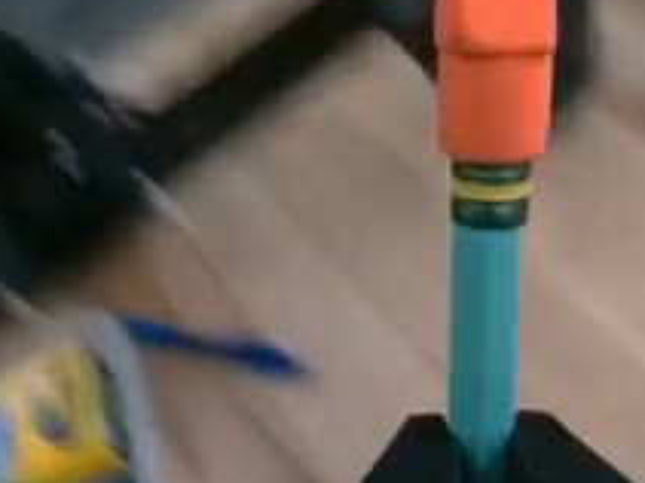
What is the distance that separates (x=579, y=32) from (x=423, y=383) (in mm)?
193

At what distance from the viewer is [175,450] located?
1.628 ft

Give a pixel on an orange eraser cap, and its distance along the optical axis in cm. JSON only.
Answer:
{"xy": [496, 29], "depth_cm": 8.7}

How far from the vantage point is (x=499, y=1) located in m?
0.088

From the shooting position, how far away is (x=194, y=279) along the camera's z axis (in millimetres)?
580

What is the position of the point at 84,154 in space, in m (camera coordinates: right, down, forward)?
(-0.146, -0.053, 0.629)

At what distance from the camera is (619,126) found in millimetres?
510

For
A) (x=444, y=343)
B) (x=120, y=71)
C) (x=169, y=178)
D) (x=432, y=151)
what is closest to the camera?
(x=444, y=343)

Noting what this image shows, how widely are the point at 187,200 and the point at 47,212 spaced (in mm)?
84

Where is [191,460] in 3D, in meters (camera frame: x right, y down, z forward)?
(-0.063, 0.107, 0.488)

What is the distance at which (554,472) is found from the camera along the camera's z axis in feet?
0.284

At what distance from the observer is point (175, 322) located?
561 millimetres

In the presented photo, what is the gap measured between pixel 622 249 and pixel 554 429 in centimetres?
37.7

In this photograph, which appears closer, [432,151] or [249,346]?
[249,346]

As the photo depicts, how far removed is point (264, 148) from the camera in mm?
635

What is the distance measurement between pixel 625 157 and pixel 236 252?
223mm

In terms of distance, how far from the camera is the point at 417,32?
18.99 inches

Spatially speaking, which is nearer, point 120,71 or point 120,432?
point 120,432
